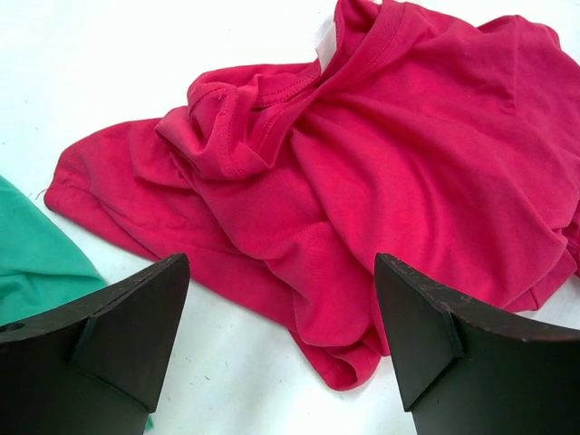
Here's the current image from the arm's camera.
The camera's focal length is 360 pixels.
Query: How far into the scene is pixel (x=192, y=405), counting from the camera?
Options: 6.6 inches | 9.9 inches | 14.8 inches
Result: 9.9 inches
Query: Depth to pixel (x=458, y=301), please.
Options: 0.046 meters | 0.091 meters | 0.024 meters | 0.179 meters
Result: 0.091 meters
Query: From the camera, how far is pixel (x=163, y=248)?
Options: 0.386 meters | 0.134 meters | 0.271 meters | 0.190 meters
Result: 0.271 meters
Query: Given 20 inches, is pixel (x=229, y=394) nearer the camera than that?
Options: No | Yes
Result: Yes
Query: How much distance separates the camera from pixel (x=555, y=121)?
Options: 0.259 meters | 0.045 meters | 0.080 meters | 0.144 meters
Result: 0.259 meters
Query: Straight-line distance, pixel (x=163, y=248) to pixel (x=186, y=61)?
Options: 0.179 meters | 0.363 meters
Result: 0.179 meters
